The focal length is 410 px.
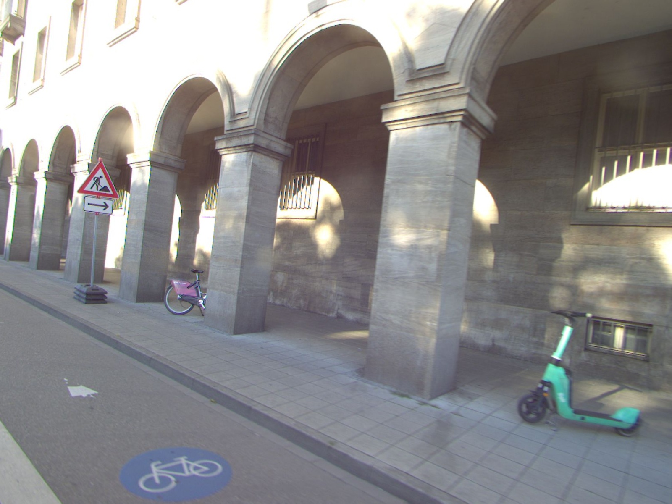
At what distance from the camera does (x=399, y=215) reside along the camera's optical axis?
5181mm

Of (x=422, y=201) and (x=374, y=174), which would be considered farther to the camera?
(x=374, y=174)

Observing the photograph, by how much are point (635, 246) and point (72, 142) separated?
15966 millimetres

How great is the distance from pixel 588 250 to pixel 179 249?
1233 cm

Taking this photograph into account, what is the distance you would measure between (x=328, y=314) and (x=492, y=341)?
3.87m

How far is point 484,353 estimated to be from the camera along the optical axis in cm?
766

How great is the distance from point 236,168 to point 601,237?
20.1 ft

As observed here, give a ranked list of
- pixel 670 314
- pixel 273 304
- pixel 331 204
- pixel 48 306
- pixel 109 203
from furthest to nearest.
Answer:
1. pixel 273 304
2. pixel 331 204
3. pixel 109 203
4. pixel 48 306
5. pixel 670 314

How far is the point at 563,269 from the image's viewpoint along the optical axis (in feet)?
23.4

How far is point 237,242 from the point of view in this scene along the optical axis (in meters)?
7.08

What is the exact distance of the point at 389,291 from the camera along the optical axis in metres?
5.16

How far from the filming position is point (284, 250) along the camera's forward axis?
442 inches

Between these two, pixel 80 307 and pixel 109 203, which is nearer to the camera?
pixel 80 307

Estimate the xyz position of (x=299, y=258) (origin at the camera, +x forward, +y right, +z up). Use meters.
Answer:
(10.88, -0.97, -0.17)

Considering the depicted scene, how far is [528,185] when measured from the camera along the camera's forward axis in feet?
25.0

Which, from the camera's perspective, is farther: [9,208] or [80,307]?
[9,208]

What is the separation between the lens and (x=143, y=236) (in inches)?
363

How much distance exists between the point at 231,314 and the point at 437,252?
382 cm

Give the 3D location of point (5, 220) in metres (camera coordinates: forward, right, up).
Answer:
(18.70, -15.51, 1.44)

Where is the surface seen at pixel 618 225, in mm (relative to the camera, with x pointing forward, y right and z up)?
(6681, 4363, 387)

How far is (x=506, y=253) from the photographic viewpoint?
25.3 feet

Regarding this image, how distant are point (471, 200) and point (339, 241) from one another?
514cm

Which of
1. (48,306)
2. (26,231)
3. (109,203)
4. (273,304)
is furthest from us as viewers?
(26,231)
